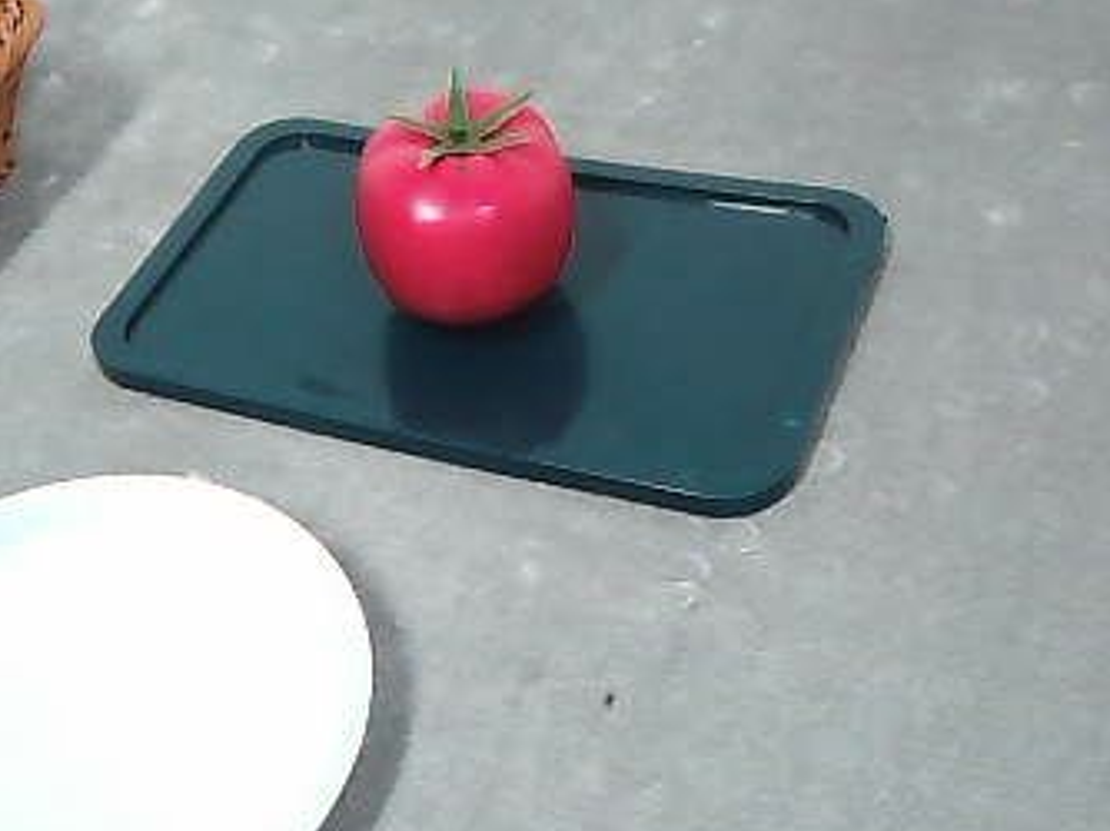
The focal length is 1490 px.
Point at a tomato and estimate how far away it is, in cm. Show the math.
Position in the image: (460, 197)
Edge pixels: (372, 272), (557, 142)
Span in the image = sqrt((557 - 372)^2 + (272 - 142)^2) = 226 px
Physical span ≈ 7.6 cm
Depth = focal length * physical span / span in the image = 1490 * 7.6 / 226 = 50.1 cm
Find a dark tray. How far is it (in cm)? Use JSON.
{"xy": [669, 380], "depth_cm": 51.5}
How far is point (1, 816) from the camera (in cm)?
43.7
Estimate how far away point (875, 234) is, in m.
0.54
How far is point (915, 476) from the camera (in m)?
0.48
